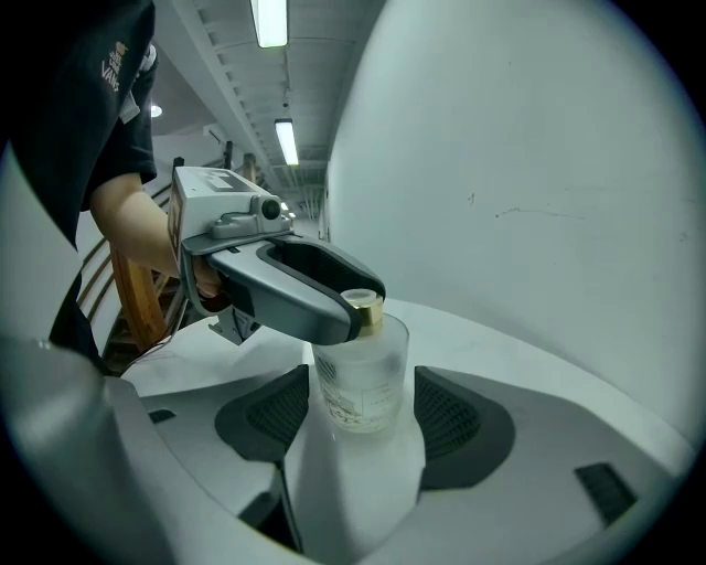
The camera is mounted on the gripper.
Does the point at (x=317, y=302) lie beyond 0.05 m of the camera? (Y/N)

Y.

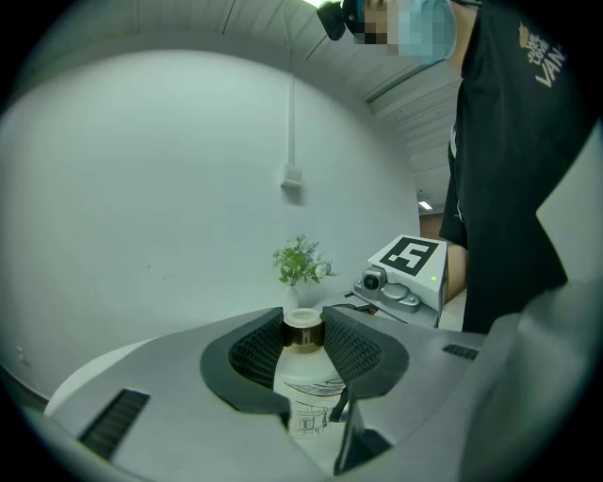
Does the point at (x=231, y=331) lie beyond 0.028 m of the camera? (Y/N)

Y.

